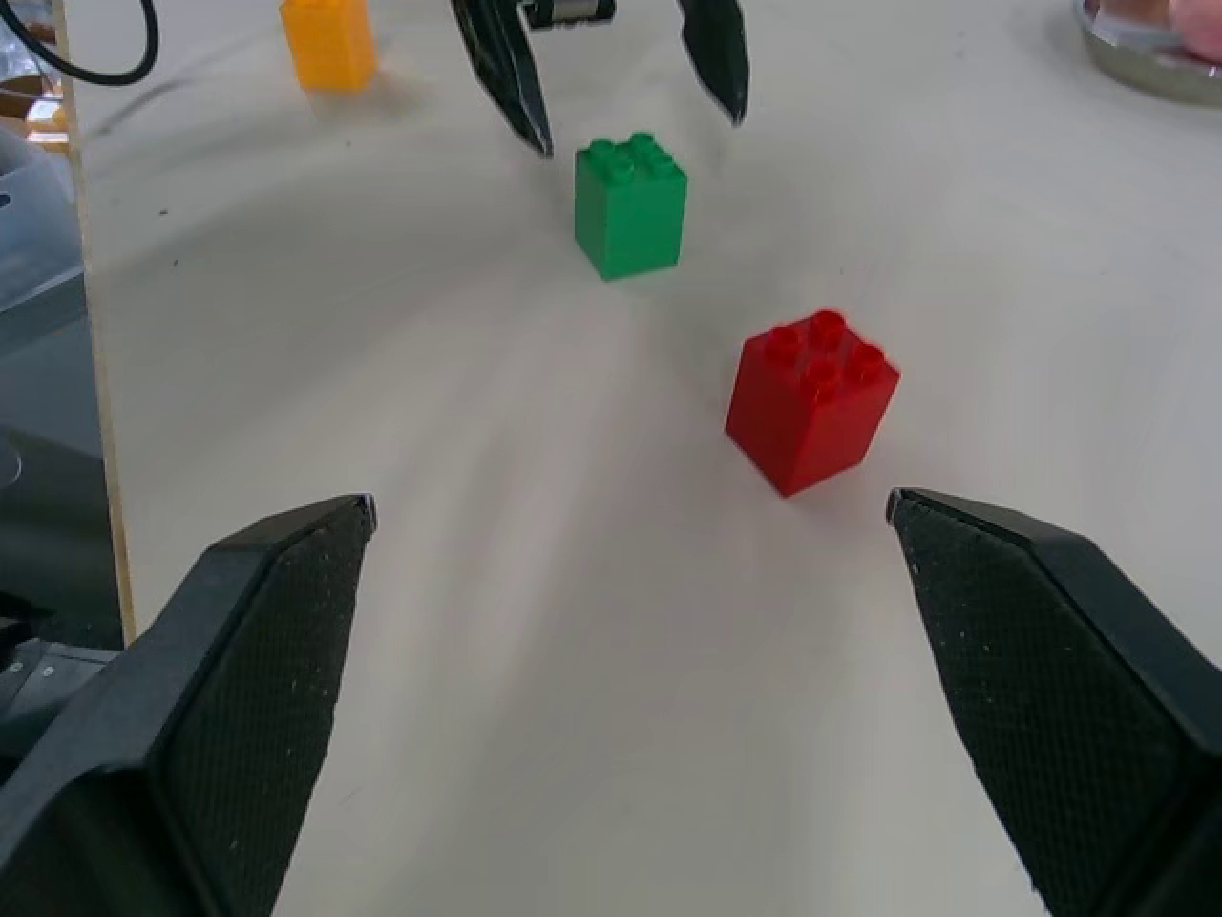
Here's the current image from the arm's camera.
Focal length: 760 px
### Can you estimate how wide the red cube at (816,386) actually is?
Approximately 4.6 centimetres.

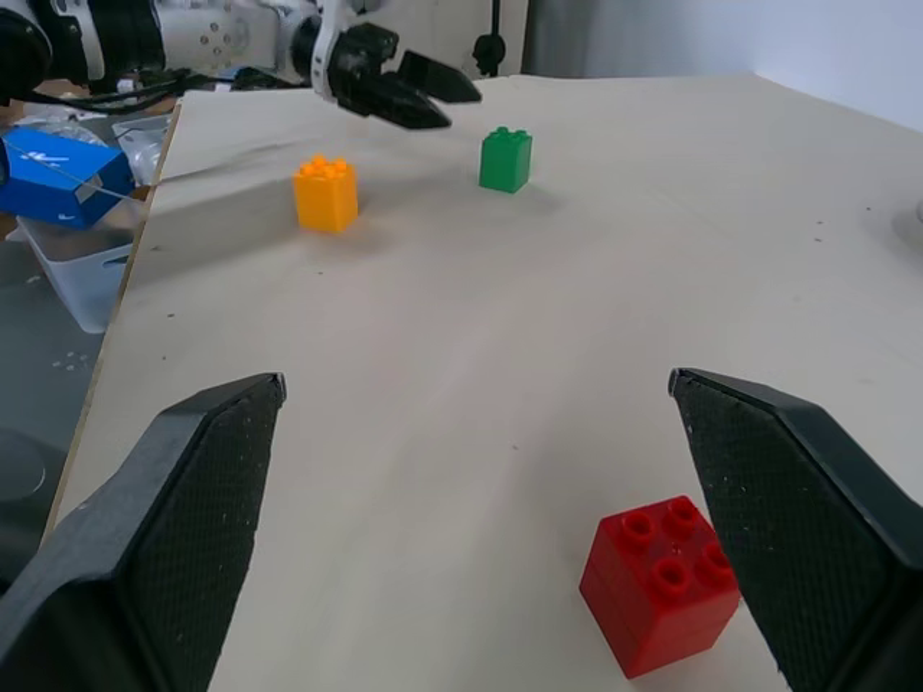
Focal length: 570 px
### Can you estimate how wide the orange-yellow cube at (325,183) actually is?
Approximately 4.0 centimetres.

